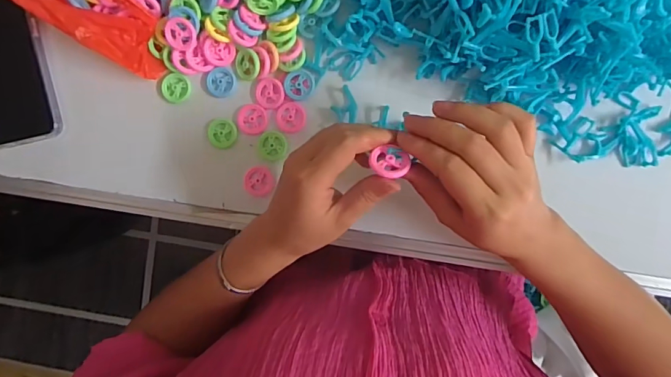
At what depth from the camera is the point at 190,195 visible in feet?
1.421

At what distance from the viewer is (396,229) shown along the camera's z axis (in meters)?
0.424

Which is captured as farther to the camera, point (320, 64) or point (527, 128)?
point (320, 64)

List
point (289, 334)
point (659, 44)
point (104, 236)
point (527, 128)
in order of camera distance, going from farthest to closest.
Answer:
1. point (104, 236)
2. point (659, 44)
3. point (289, 334)
4. point (527, 128)

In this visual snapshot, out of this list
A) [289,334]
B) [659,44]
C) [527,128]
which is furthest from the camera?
[659,44]

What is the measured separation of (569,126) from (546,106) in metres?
0.028

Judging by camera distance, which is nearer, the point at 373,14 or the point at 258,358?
the point at 258,358

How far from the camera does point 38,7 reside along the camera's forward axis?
370 millimetres

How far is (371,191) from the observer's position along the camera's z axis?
12.06 inches

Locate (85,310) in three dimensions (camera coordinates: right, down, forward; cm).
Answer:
(-61.3, 30.1, 103.4)

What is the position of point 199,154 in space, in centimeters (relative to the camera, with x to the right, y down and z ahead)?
(-13.8, -3.5, 42.7)

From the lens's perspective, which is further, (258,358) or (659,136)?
(659,136)

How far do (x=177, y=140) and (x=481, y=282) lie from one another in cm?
35.2

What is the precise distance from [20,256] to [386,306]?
1.029 metres

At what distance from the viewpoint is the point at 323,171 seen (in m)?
0.303

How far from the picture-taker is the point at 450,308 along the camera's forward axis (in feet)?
1.228

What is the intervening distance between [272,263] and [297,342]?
7.2 cm

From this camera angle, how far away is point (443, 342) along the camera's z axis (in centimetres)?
32.5

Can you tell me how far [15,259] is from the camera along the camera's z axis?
100.8 cm

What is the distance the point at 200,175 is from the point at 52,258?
32.33 inches

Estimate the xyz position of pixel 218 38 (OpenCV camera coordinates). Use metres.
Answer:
(-0.110, -0.141, 0.398)

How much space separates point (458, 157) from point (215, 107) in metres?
0.253

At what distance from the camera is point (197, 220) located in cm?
43.9
